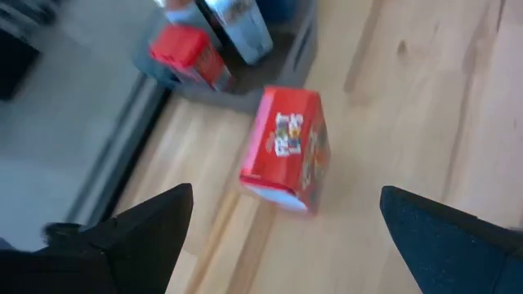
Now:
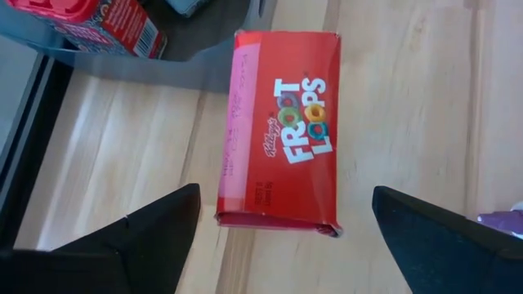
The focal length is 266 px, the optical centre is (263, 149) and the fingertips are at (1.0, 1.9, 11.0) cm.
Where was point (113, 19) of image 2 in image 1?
[203, 65]
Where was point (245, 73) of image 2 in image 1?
[264, 109]
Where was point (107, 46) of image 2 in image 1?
[197, 81]
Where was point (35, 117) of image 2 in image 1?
[143, 125]
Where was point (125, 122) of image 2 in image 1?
[199, 134]
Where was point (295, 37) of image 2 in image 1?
[292, 93]
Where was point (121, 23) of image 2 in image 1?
[208, 68]
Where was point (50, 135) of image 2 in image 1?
[146, 141]
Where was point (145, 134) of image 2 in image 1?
[210, 143]
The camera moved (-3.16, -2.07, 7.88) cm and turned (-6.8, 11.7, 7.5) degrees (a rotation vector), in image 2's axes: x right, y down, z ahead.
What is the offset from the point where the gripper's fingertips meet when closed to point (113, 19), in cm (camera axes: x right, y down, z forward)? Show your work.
Match in image 1: (203, 65)
Lens distortion: small, but the shift is too small to rely on once the turn is undone
Depth by eye ≈ 17.6 cm
Right of the camera ≈ -10.1 cm
Down from the camera ≈ -8.8 cm
From the fingertips = (right, down, depth) - fingertips = (-10.1, -8.8, 17.6) - (1.0, 1.9, 11.0) = (-11.1, -10.7, 6.6) cm
Between the fingers? no
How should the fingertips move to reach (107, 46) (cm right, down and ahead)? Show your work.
Match in image 1: (197, 81)
Lens distortion: small, but the shift is too small to rely on once the turn is undone
Depth by eye ≈ 19.5 cm
Right of the camera ≈ -11.6 cm
Down from the camera ≈ -7.7 cm
From the fingertips = (right, down, depth) - fingertips = (-11.6, -7.7, 19.5) - (1.0, 1.9, 11.0) = (-12.6, -9.6, 8.5) cm
Between the fingers? no
